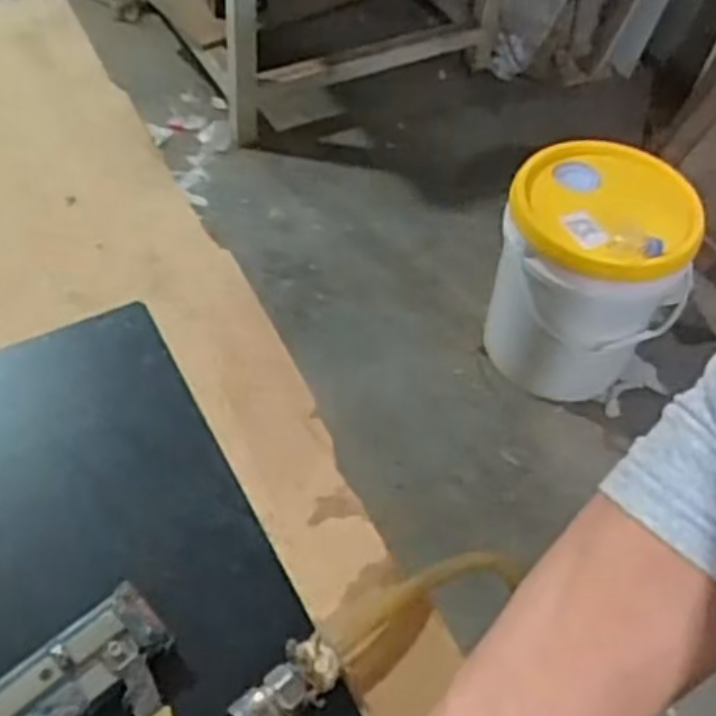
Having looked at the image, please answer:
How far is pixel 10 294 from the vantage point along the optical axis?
63.8cm

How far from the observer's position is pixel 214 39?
1.989 meters

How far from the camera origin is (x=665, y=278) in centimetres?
139.8

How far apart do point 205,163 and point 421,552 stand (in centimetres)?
100.0

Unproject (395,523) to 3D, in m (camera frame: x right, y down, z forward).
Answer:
(0.059, 0.270, 1.504)

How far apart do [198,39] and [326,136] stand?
376mm

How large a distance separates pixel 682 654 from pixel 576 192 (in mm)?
1171

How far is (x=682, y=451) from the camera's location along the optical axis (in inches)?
14.85

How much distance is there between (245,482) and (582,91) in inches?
77.96

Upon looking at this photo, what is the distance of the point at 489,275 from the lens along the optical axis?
5.891ft

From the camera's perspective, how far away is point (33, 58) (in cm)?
77.8

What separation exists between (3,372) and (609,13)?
6.699 ft

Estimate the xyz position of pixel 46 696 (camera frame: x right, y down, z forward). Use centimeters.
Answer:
(-15.4, 16.7, 44.4)

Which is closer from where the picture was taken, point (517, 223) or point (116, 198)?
point (116, 198)

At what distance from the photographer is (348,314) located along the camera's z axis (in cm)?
170.6

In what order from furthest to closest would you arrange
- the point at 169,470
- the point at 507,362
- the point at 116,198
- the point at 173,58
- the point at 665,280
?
the point at 173,58
the point at 507,362
the point at 665,280
the point at 116,198
the point at 169,470

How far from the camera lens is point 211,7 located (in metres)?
1.947

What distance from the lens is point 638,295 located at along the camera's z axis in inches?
56.28

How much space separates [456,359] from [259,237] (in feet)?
1.545

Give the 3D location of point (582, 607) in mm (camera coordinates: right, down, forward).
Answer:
(93, 103, 389)

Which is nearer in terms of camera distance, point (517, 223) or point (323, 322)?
point (517, 223)

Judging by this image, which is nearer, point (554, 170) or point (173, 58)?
point (554, 170)

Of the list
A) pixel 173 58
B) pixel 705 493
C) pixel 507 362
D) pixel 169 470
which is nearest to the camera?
pixel 705 493
